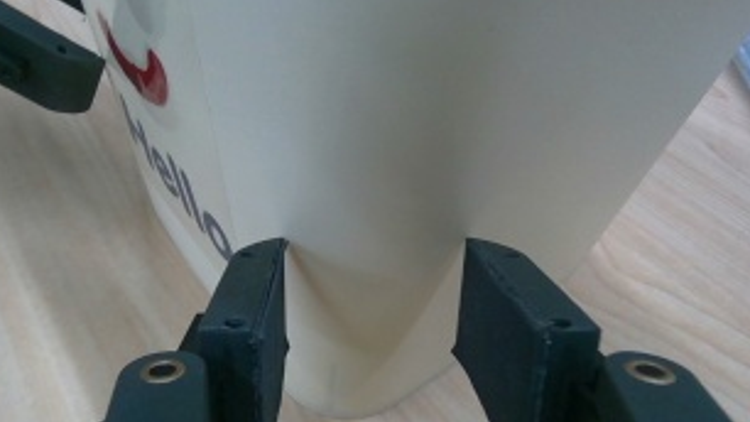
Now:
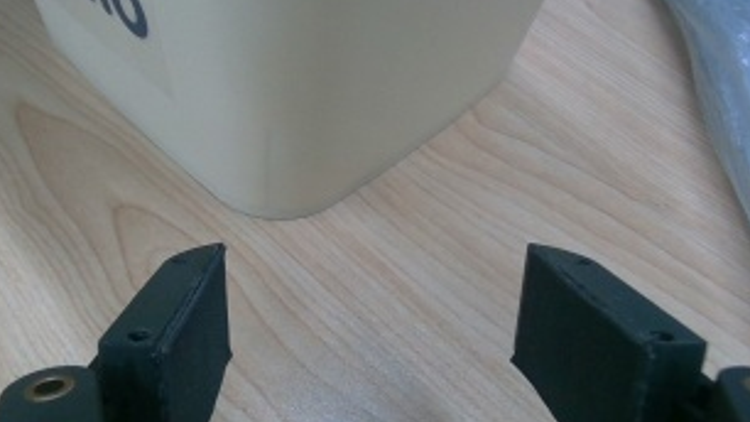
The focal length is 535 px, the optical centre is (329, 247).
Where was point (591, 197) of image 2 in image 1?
[734, 350]
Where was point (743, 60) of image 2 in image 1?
out of view
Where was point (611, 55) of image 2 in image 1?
[739, 199]
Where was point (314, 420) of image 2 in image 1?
out of view
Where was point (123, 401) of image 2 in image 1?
on the gripper
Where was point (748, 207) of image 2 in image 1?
out of view
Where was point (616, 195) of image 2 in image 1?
out of view
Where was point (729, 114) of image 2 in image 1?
out of view
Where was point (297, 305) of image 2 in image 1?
out of view
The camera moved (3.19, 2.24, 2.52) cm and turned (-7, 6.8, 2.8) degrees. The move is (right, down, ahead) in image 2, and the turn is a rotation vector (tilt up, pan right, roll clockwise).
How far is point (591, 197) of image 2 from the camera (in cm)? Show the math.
Match in image 1: (734, 350)
Lens distortion: small
With the camera's turn undone = (734, 350) rotated by (7, -6.8, -2.8) degrees = (640, 262)
Parallax in y = 262 − 197 = 65 px
Pixels from centre = 262 − 247 = 15 px
Depth = (focal length × move down − pixels from centre × move ahead) / parallax = (535 × 2.24 − 15 × 2.52) / 65 = (1198.4 − 37.8) / 65 = 1160.6 / 65 = 17.9 cm
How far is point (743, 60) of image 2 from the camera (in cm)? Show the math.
Match in image 1: out of view, so can't triangulate
Depth by eye ≈ 19.6 cm
